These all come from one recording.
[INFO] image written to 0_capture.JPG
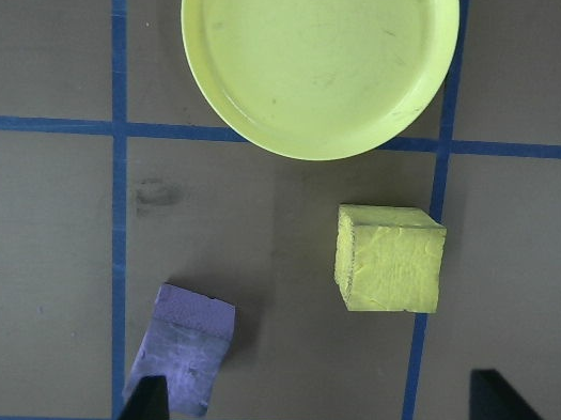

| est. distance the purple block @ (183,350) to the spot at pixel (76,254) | 114 millimetres |
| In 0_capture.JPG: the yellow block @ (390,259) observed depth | 325 millimetres |
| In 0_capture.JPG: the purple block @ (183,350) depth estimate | 331 millimetres |
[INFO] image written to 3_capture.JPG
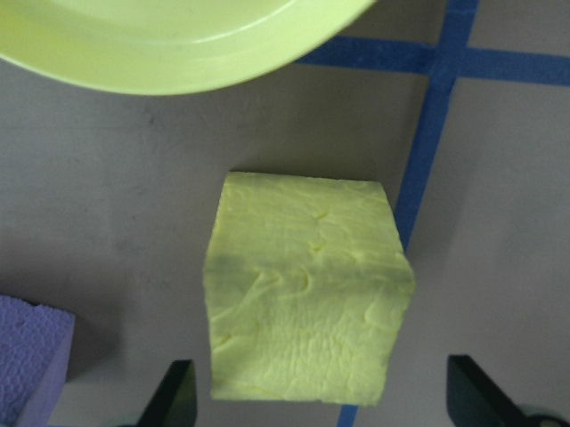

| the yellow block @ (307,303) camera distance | 122 millimetres |
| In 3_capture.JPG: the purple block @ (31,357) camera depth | 180 millimetres |
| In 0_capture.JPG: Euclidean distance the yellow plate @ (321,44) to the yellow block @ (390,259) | 156 millimetres |
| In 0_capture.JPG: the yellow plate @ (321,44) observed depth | 344 millimetres |
